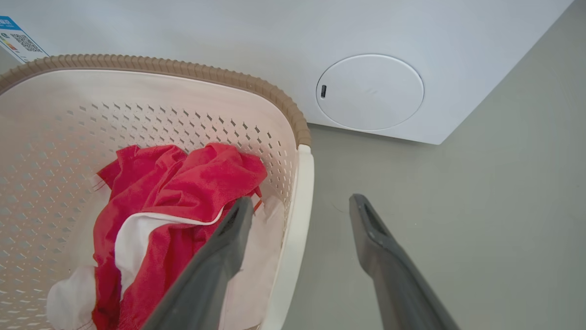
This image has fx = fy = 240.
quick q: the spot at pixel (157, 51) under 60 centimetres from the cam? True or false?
True.
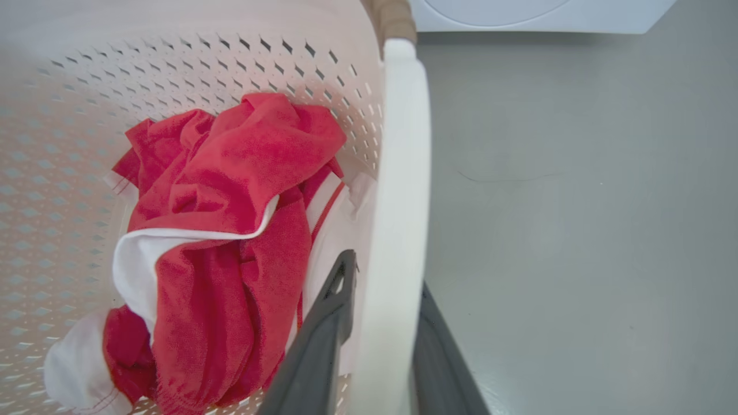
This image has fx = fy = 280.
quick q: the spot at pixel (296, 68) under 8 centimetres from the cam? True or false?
False.
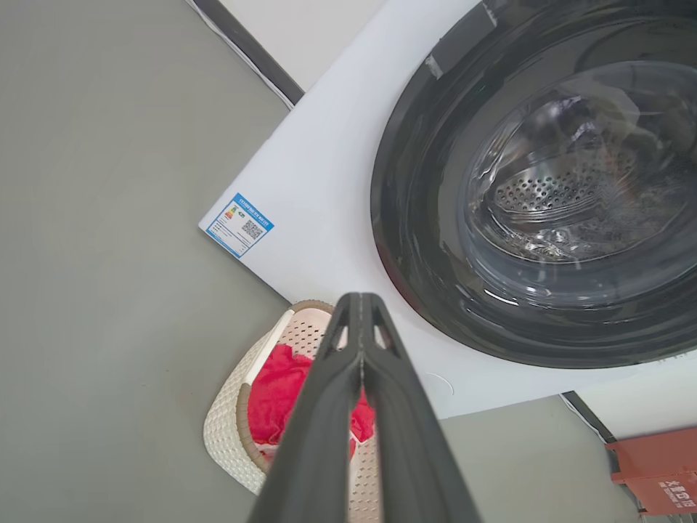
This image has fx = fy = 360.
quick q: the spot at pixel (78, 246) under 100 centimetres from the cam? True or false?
True.
